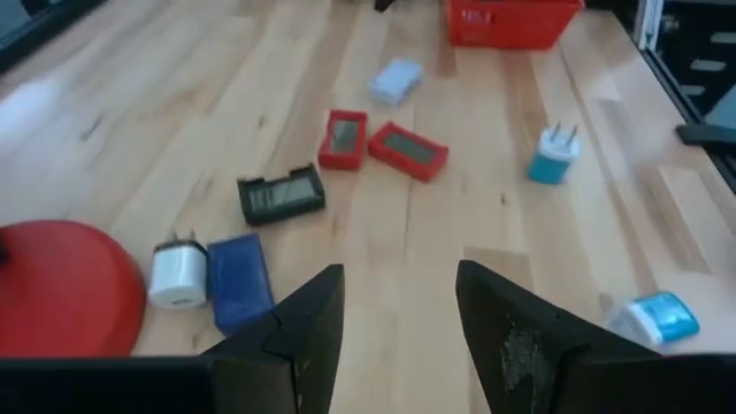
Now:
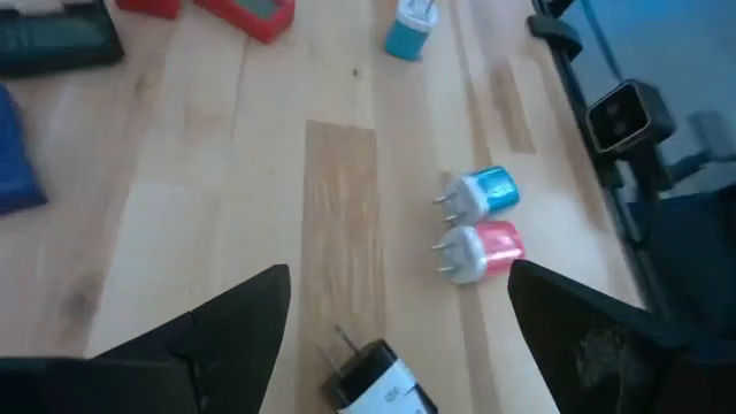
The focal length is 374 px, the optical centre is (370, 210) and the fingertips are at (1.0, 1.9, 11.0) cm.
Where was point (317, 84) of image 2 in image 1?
[471, 214]
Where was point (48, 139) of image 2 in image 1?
[279, 271]
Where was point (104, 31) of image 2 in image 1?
[314, 186]
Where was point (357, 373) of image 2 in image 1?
out of view
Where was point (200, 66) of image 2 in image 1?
[377, 206]
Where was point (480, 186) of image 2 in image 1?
[647, 314]
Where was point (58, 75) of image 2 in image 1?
[285, 222]
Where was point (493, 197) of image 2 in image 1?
[665, 324]
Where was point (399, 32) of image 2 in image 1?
[542, 164]
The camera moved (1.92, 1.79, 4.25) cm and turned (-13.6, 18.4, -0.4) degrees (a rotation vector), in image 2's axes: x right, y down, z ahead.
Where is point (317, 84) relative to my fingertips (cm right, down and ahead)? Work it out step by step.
In image 1: (471, 214)
Lens distortion: small
With the camera's turn undone = (471, 214) rotated by (13.6, -18.4, 0.4) degrees = (349, 125)
Disparity in y = 125 - 84 = 41 px
Pixels from centre = 125 - 210 = -85 px
Depth = (focal length · move down - pixels from centre · move ahead) / disparity = (374 · 1.79 - (-85) · 4.25) / 41 = (669.46 - (-361.25)) / 41 = 1030.71 / 41 = 25.1 cm
Right of the camera = (x - centre x) · depth / focal length = (317 - 370) · 25.1 / 374 = -3.6 cm
Down from the camera = (y - centre y) · depth / focal length = (84 - 210) · 25.1 / 374 = -8.5 cm
From the fingertips = (right, down, depth) - fingertips = (-3.6, -8.5, 25.1) - (1.0, 1.9, 11.0) = (-4.6, -10.4, 14.1) cm
Would closing now pinch that exact spot? no
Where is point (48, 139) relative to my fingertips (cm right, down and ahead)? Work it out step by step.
In image 1: (279, 271)
Lens distortion: small
With the camera's turn undone = (279, 271) rotated by (13.6, -18.4, 0.4) degrees = (137, 182)
Disparity in x = 137 - 48 = 89 px
Pixels from centre = 137 - 370 = -233 px
Depth = (focal length · move right - pixels from centre · move ahead) / disparity = (374 · 1.92 - (-233) · 4.25) / 89 = (718.08 - (-990.25)) / 89 = 1708.33 / 89 = 19.2 cm
Right of the camera ≈ -16.7 cm
Down from the camera ≈ -3.7 cm
From the fingertips = (right, down, depth) - fingertips = (-16.7, -3.7, 19.2) - (1.0, 1.9, 11.0) = (-17.7, -5.6, 8.2) cm
Would closing now pinch that exact spot? no
